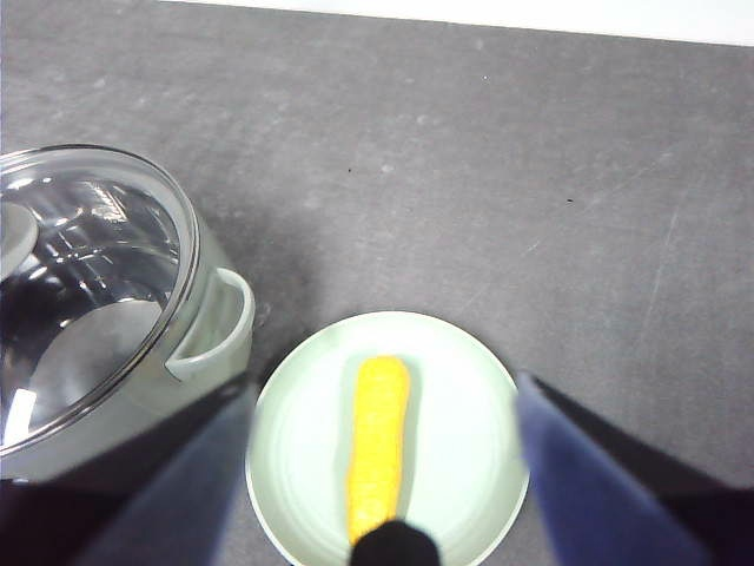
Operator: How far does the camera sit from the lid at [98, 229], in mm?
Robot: 431
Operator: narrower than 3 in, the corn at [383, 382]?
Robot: yes
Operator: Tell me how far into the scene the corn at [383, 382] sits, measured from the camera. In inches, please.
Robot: 15.0
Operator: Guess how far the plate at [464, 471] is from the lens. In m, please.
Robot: 0.379
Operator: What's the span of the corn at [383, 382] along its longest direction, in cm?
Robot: 11.7
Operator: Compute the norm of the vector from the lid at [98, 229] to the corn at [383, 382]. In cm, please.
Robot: 26.2
